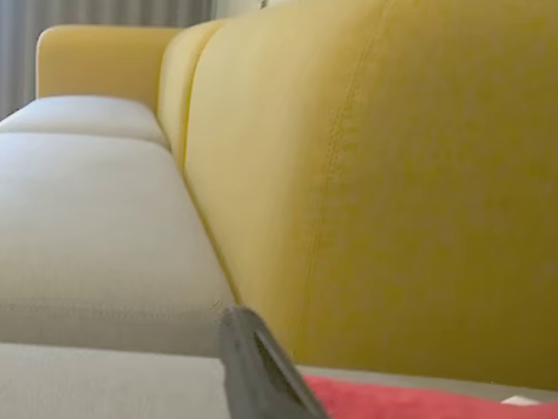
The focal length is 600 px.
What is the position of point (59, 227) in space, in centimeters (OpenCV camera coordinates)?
(-28.0, 1.9, 74.6)

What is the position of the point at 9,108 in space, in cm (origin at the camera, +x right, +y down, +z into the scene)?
(-162.5, -65.3, 348.2)

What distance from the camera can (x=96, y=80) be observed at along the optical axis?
2780 millimetres

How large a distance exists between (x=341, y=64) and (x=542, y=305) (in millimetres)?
291

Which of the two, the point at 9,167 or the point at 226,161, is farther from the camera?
the point at 9,167

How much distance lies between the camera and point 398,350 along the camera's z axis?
615 millimetres

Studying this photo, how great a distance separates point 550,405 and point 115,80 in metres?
2.700

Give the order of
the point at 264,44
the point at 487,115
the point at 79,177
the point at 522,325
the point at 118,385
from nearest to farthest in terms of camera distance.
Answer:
the point at 118,385 < the point at 487,115 < the point at 522,325 < the point at 264,44 < the point at 79,177

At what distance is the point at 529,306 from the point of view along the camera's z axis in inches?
24.80

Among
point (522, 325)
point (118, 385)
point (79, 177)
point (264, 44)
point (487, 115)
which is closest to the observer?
point (118, 385)

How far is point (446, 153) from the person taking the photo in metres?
0.573

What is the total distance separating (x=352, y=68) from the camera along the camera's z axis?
0.568m

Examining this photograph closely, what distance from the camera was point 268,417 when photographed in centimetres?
8.1

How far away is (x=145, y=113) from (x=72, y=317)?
1.764 m

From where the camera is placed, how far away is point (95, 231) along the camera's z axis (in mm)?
754

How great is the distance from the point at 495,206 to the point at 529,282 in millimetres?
85

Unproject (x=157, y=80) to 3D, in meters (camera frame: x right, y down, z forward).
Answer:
(-0.544, -0.593, 2.765)

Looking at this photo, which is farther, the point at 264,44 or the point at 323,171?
the point at 264,44

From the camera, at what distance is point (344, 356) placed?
0.612 meters

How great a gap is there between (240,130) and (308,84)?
27.5 cm

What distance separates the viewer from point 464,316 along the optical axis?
618 mm

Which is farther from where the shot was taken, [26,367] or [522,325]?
[522,325]

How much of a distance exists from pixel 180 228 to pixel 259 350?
0.765 metres
